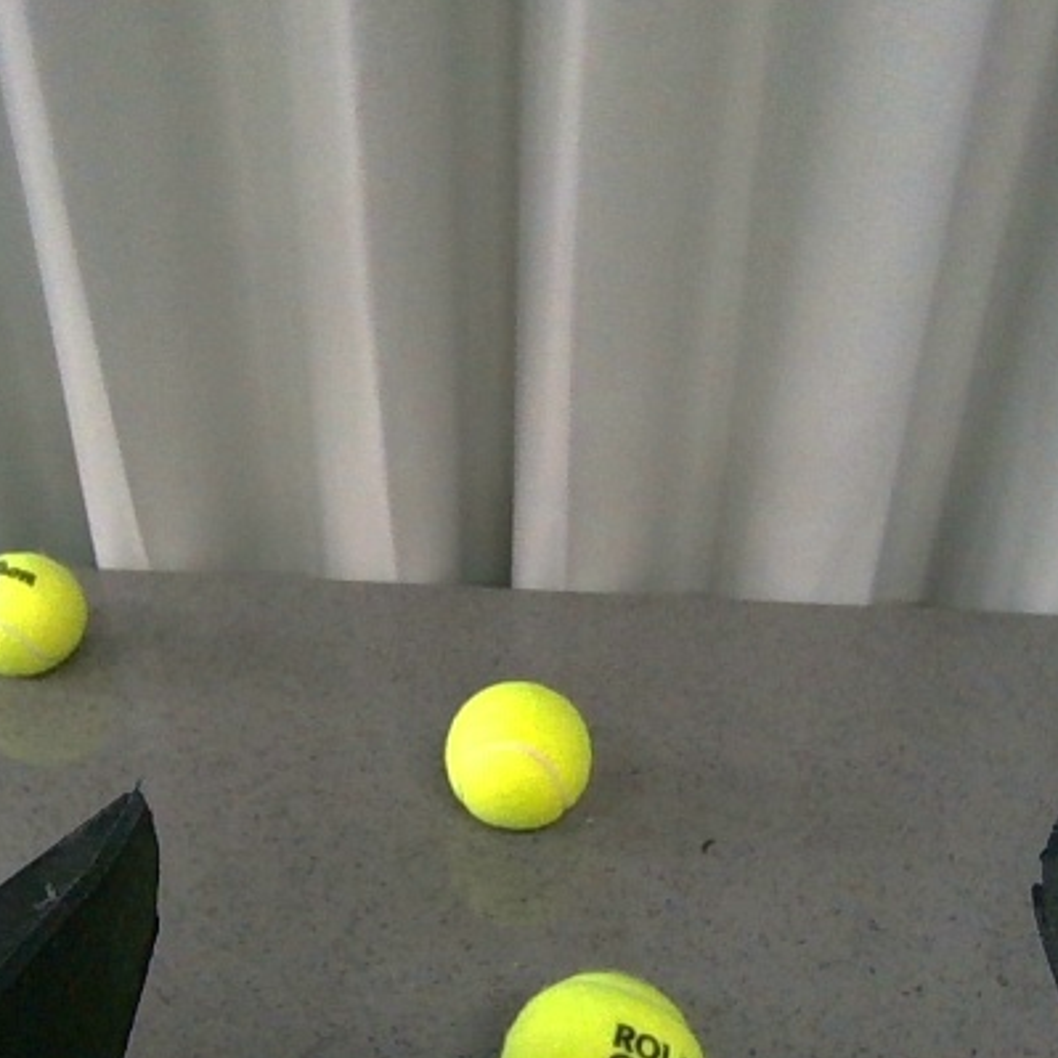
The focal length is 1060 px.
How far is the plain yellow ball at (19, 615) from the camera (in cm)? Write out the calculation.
Actual size ≈ 6.7 cm
Edges: (19, 552), (19, 674)
Size in pixels = 674 − 552 = 122 px
Distance from the camera = focal length × actual size / size in pixels = 1060 × 6.7 / 122 = 58.2 cm
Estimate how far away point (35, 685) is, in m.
0.595
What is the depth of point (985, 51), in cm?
50.6
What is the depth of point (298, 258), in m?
0.613
